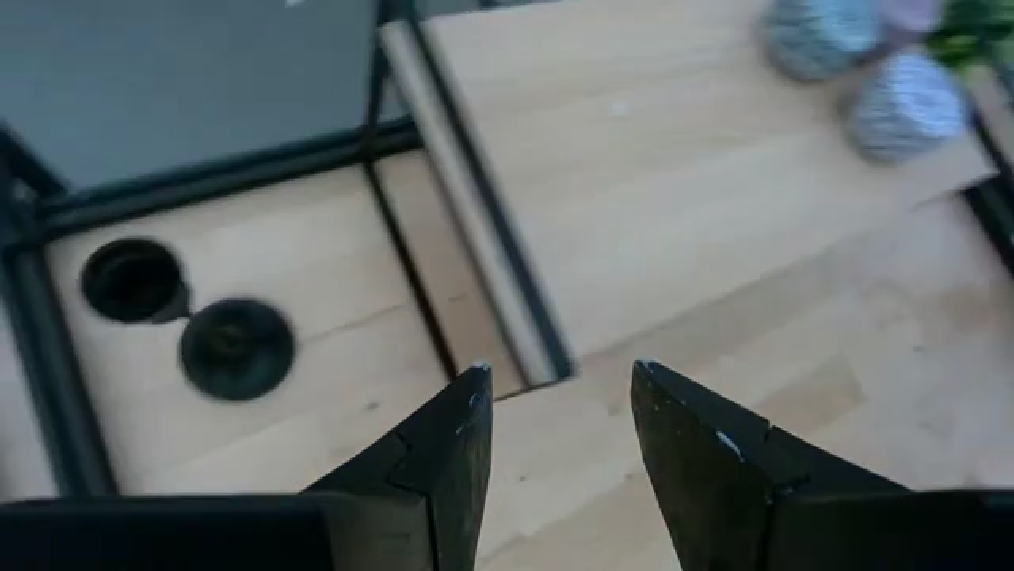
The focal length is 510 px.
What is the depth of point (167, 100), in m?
1.10
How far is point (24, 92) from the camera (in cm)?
103.5
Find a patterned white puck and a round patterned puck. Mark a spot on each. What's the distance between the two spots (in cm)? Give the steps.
Patterned white puck: at (910, 110), depth ≈ 30.5 cm
Round patterned puck: at (238, 343), depth ≈ 32.8 cm
Gap in the image plane ≈ 43.9 cm
Depth gap = 32.8 − 30.5 = 2.3 cm
Straight-line distance = √(gap in the image plane² + depth gap²) = √(43.9² + 2.3²) = 44.0 cm
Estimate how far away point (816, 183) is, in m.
0.32
